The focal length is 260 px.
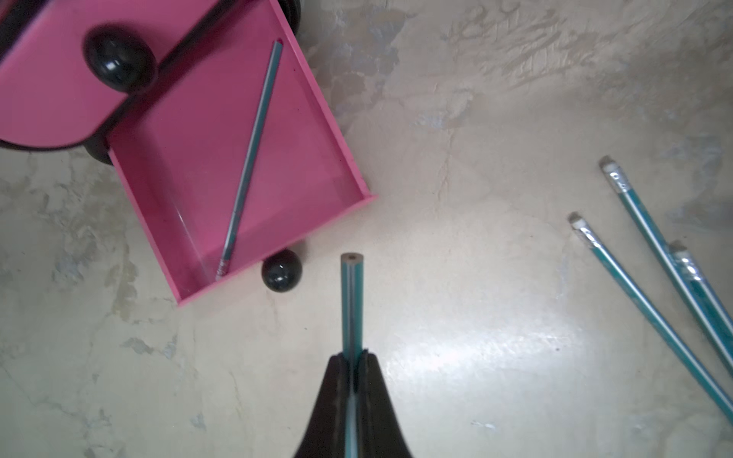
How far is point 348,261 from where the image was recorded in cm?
6.7

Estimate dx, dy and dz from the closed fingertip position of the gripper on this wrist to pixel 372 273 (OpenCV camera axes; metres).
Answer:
(0.012, -0.014, 0.107)

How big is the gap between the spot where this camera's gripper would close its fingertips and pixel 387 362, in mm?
121

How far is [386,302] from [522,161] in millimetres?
135

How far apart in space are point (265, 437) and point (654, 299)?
1.016 ft

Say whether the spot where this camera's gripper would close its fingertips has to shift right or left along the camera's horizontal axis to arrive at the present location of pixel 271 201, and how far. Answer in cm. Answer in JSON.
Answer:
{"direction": "left", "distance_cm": 7.2}

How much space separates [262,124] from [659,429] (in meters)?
0.34

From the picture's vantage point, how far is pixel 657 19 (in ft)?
0.52

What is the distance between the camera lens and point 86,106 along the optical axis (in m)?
0.16

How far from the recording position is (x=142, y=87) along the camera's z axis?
0.466 ft

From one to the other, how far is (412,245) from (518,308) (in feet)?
0.28

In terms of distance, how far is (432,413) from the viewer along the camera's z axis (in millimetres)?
196

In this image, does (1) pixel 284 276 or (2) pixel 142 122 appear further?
(2) pixel 142 122

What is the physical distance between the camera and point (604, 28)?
0.535 feet

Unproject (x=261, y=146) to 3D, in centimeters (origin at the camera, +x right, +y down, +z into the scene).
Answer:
(-8.0, -6.0, 21.3)

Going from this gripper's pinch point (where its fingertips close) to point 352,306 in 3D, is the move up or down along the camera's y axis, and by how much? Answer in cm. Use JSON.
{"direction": "up", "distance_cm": 2.9}

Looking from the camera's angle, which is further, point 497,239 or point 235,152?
point 235,152

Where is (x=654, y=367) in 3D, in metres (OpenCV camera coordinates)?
(0.191, 0.086, 0.164)

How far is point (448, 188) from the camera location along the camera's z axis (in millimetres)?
187

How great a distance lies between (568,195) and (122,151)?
0.33m

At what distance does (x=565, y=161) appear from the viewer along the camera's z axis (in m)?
0.17

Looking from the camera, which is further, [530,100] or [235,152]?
[235,152]

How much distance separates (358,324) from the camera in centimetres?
7.4

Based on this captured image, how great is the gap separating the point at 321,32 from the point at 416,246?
173mm

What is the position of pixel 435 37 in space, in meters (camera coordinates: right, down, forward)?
(0.057, -0.126, 0.185)
